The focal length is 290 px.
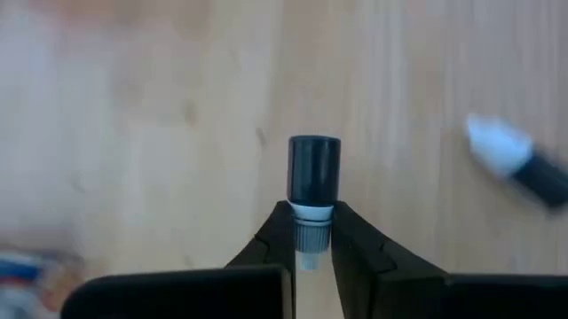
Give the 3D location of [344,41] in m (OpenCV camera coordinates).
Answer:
(0.033, -0.068, 0.160)

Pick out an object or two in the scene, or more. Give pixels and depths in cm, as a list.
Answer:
- small dark-capped bottle [312,181]: 9.4 cm

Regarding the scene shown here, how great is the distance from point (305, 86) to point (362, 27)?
0.146 feet

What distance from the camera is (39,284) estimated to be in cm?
16.5

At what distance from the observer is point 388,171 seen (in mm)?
144

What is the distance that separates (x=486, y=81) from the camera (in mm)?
138

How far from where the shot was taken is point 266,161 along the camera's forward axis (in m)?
0.16

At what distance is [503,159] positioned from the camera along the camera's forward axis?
0.12m

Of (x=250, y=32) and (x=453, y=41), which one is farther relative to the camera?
(x=250, y=32)

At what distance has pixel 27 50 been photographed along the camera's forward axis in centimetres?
23.2

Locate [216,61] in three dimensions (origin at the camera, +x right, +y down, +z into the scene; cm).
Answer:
(-4.4, -6.4, 18.1)

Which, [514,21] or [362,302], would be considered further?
[514,21]

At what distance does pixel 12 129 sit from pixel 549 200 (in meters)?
0.34

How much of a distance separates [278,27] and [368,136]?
0.09m

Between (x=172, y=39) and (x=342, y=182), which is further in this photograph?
(x=172, y=39)

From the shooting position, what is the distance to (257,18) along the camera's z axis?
0.582ft

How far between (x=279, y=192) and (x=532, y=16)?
0.15 meters

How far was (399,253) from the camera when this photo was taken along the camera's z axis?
2.62 inches
